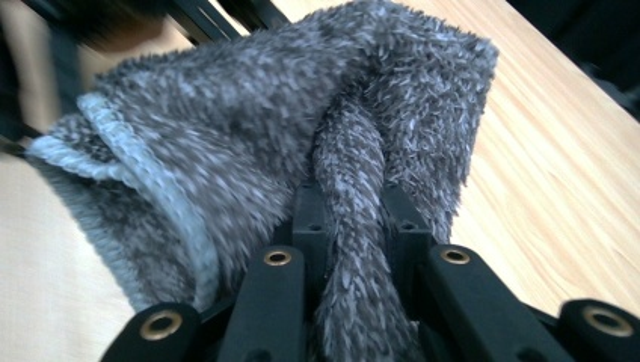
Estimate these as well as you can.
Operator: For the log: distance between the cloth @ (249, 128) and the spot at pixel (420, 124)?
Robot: 2.2 in
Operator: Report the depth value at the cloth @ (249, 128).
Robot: 3.8 in
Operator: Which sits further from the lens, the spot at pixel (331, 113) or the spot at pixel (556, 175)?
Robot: the spot at pixel (556, 175)
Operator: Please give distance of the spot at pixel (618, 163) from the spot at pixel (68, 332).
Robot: 17.9 in
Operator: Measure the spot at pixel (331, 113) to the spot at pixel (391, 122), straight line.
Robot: 0.8 in
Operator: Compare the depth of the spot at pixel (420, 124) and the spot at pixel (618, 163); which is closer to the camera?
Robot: the spot at pixel (420, 124)
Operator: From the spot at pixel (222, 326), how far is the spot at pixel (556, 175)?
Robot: 12.7 in
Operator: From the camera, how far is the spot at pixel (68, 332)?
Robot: 6.0 in
